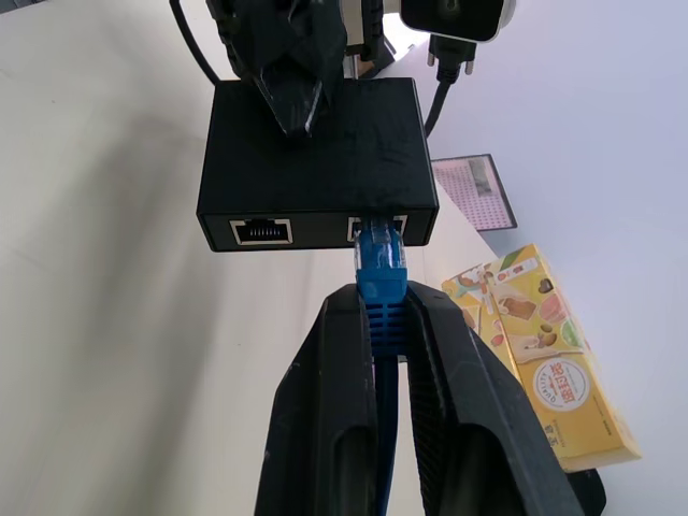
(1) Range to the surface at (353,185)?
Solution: 11 centimetres.
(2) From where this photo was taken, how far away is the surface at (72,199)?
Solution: 19 centimetres.
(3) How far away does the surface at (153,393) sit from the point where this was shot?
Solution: 17 centimetres.
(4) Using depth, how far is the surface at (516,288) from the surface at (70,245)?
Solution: 40 centimetres.
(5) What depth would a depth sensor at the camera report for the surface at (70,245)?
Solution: 18 centimetres.
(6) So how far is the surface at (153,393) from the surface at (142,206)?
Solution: 9 centimetres.
